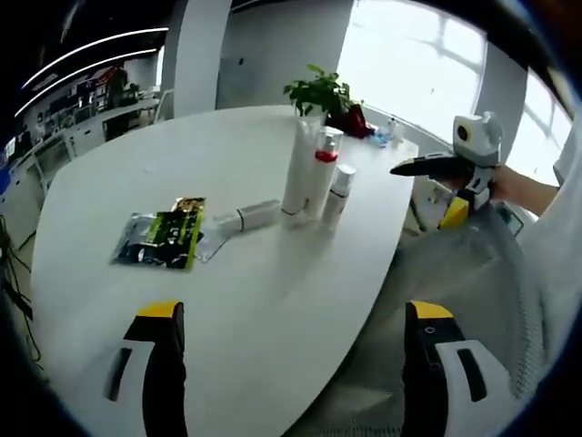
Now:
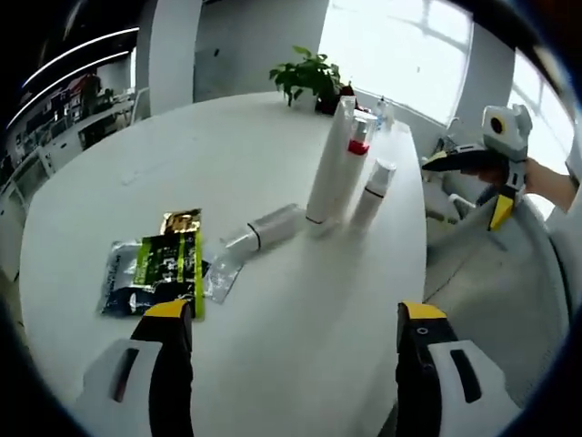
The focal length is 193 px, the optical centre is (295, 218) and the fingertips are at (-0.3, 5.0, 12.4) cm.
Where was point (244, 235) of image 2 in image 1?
[232, 217]
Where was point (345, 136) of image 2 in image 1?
[310, 146]
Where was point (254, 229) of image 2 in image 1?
[240, 214]
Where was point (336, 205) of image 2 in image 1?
[308, 203]
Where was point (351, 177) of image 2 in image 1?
[320, 181]
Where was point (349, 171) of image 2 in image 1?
[318, 175]
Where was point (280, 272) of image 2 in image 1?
[257, 249]
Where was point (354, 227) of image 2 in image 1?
[323, 223]
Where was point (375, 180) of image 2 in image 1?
[337, 183]
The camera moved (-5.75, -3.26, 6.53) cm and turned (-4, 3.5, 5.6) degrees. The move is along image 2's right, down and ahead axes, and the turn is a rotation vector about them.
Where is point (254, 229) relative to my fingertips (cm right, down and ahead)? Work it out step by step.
Match in image 1: (240, 214)
Lens distortion: small
With the camera's turn undone = (240, 214) rotated by (4, -3.5, -5.6) degrees = (226, 206)
Shift in x = 226 - 254 = -28 px
Pixels from centre = 226 - 295 = -69 px
Depth = (focal length × move right - pixels from centre × move ahead) / shift = (193 × (-5.75) - (-69) × 6.53) / (-28) = (-1109.75 - (-450.57)) / (-28) = -659.18 / (-28) = 23.5 cm
Right of the camera = (x - centre x) × depth / focal length = (254 - 295) × 23.5 / 193 = -5.0 cm
Down from the camera = (y - centre y) × depth / focal length = (229 - 218) × 23.5 / 193 = 1.3 cm
Offset = (right, down, depth) - fingertips = (-5.0, 1.3, 23.5) - (-0.3, 5.0, 12.4) = (-4.7, -3.7, 11.1) cm
Is that point where the fingertips would close? no
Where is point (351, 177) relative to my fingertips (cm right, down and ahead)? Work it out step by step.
Match in image 1: (320, 181)
Lens distortion: small
With the camera's turn undone = (320, 181) rotated by (4, -3.5, -5.6) degrees = (304, 165)
Shift in x = 304 - 351 = -47 px
Pixels from centre = 304 - 295 = 9 px
Depth = (focal length × move right - pixels from centre × move ahead) / shift = (193 × (-5.75) - 9 × 6.53) / (-47) = (-1109.75 - 58.77) / (-47) = -1168.52 / (-47) = 24.9 cm
Right of the camera ≈ 7.6 cm
Down from the camera ≈ -5.4 cm
Offset = (right, down, depth) - fingertips = (7.6, -5.4, 24.9) - (-0.3, 5.0, 12.4) = (7.9, -10.4, 12.5) cm
Is that point where the fingertips would close? no
